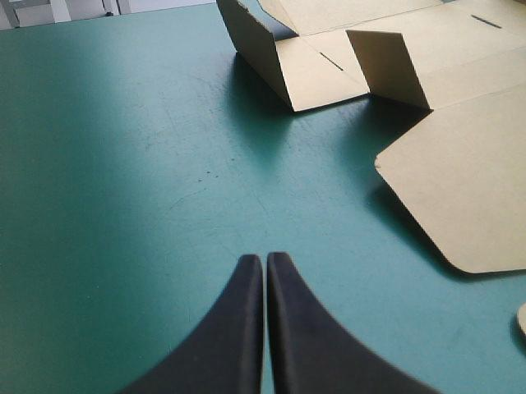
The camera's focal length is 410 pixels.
How far in front of the end effector tip, along its axis, is the box at (460, 172)? Answer: To be level with the box at (460, 172), the gripper must still advance 27.4 centimetres.
Is the box at (460, 172) right of the gripper or left of it? Answer: The lateral correction needed for the box at (460, 172) is to the right.
